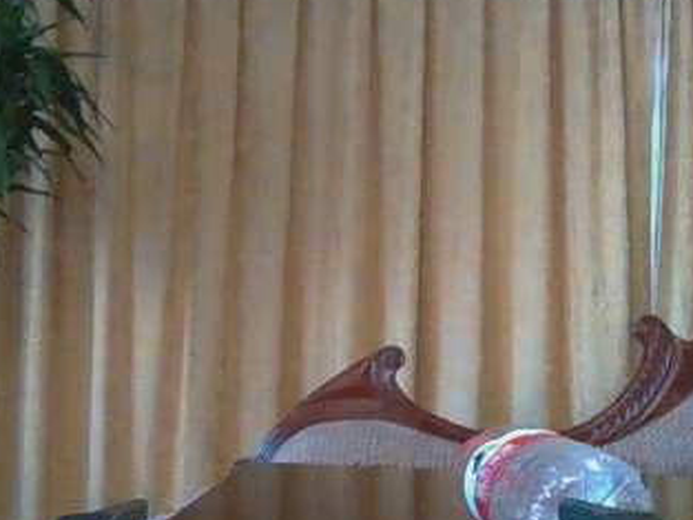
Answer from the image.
- the spot at [257, 169] distance from viewpoint: 248 cm
- Euclidean distance the spot at [133, 231] to the spot at [14, 18]: 73 cm
- the spot at [14, 18] camera distance: 193 cm
- the spot at [308, 253] depth value: 245 cm
- the spot at [109, 313] range from camera: 246 cm
- 3D distance between the spot at [109, 313] and the spot at [21, 510]: 62 cm
- the spot at [21, 510] camera distance: 240 cm
